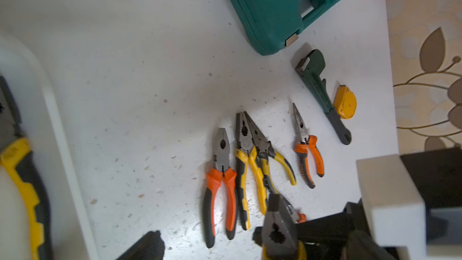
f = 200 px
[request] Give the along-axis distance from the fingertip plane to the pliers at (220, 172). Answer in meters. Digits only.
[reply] 0.160
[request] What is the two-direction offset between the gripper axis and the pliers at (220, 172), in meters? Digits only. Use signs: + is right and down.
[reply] (-0.049, 0.087)
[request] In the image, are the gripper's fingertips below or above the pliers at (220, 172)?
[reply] below
